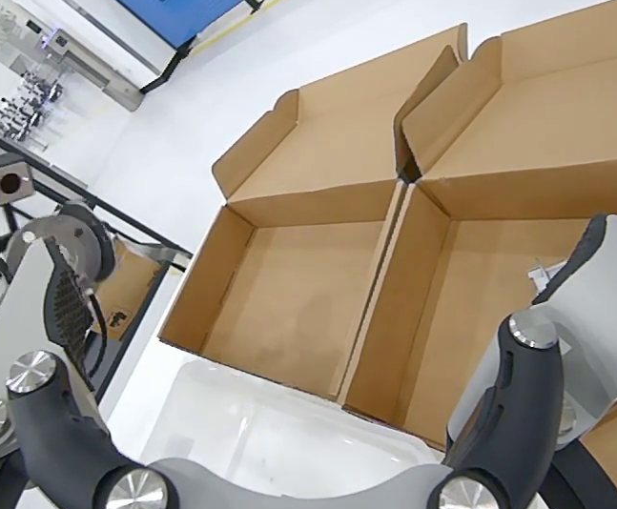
point [584, 53] further than 80 centimeters from cam
True or false? Answer: false
Judge whether point [432, 167] lies more than 20 centimeters away from the camera. True or false? Answer: true
Please tell me the depth of point [76, 156] as seen from the camera. Answer: Relative to the camera, point [76, 156] sits at a depth of 455.0 centimeters.
Which of point [597, 139] and point [389, 14] is at the front, depth-wise? Answer: Point [597, 139] and point [389, 14] differ in depth, and the closer of them is point [597, 139].
